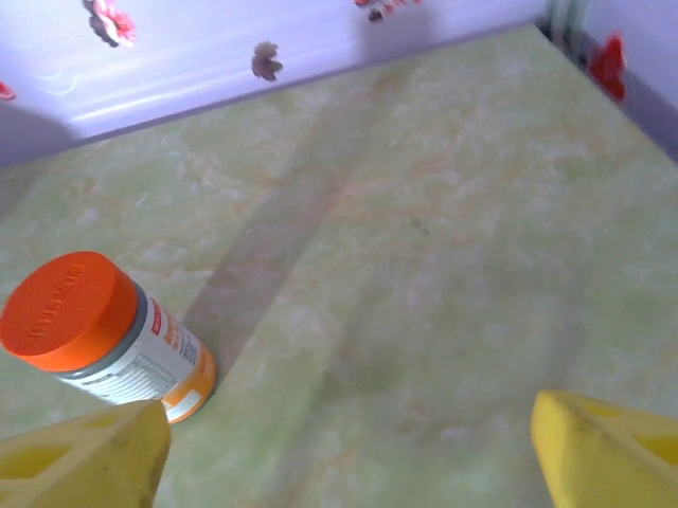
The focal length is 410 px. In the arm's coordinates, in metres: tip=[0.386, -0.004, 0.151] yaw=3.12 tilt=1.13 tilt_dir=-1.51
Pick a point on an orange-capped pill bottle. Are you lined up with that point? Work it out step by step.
Orange-capped pill bottle: pixel (100, 340)
Going straight down, the gripper lands: below the picture
Offset right in the picture ≈ -0.110 m
Offset up in the picture ≈ 0.051 m
Picture right, in the arm's axes = (cos(yaw), sin(yaw)) = (cos(3.12), sin(3.12)) = (-1.000, 0.022)
Picture up, in the arm's axes = (-sin(yaw), cos(yaw)) = (-0.022, -1.000)
Move = offset right × picture right + offset up × picture up = -0.110 × (-1.000, 0.022) + 0.051 × (-0.022, -1.000) = (0.109, -0.053) m
Target = tip + move = (0.386, -0.004) + (0.109, -0.053) = (0.495, -0.057) m
Distance to move = √(0.109² + (-0.053)²) = 0.121 m
Lined up (within 0.02 m)? 0.121 ≥ 0.02, so no
